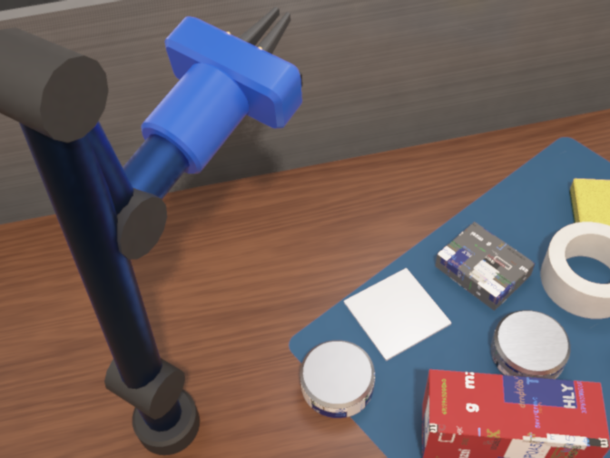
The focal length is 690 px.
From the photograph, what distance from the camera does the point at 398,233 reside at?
37.02 inches

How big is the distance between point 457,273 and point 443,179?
0.178 metres

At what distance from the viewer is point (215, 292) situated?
89.7 cm

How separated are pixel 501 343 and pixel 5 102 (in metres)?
0.594

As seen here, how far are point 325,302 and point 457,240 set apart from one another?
19.0 cm

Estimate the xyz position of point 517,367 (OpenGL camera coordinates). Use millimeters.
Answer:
(239, -155, -774)

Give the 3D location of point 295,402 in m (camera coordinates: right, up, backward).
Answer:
(-0.011, -0.201, -0.798)

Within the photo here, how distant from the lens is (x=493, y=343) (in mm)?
805

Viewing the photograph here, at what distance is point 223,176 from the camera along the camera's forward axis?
111.2 cm

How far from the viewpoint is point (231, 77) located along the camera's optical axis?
1.903 feet

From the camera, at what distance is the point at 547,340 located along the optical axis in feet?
2.594

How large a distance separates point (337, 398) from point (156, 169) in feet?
1.149

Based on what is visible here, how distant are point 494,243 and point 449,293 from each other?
0.289 ft

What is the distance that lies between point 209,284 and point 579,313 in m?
0.467

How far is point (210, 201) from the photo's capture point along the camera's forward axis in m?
0.994

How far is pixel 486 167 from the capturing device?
1.005m

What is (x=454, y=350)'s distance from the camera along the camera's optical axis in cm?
82.8

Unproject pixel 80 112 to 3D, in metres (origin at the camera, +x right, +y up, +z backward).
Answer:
(-0.139, 0.072, -0.423)
